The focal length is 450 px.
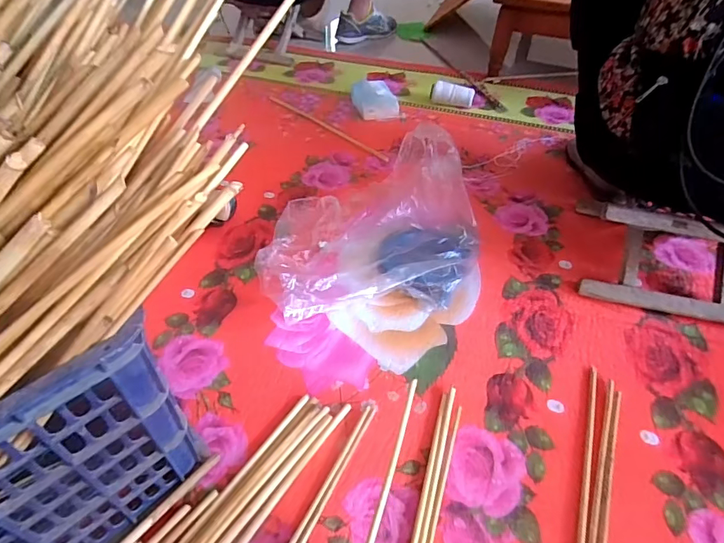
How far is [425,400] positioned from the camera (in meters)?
0.62

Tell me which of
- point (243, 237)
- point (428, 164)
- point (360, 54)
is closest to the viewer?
point (428, 164)

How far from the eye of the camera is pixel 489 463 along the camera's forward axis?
0.56 m

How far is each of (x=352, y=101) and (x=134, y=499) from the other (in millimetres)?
1025

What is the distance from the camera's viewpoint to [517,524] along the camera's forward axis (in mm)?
511

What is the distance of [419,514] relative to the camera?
0.51 m

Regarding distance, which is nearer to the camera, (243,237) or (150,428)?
(150,428)

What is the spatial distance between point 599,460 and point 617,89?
48.3cm

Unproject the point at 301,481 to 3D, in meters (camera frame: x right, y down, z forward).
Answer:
(-0.072, 0.249, 0.535)

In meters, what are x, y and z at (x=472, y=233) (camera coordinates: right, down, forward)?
(0.181, -0.063, 0.742)

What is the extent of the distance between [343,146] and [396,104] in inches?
8.24

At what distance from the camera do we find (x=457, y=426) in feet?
1.92

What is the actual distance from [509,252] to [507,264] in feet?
0.12

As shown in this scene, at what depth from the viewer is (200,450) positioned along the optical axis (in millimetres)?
552

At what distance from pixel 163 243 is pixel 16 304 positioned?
0.317 ft

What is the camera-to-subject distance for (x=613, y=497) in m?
0.53

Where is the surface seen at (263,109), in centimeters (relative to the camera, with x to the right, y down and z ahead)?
(-26.5, -43.7, 120.2)

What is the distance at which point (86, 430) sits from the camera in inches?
14.63

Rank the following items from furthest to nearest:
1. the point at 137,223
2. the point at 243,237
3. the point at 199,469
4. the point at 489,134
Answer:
the point at 489,134 → the point at 243,237 → the point at 199,469 → the point at 137,223

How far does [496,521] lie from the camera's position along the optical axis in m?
0.51

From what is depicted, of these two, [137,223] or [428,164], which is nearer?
[137,223]

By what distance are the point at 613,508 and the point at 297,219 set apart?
0.64m

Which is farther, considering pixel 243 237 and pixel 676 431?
pixel 243 237
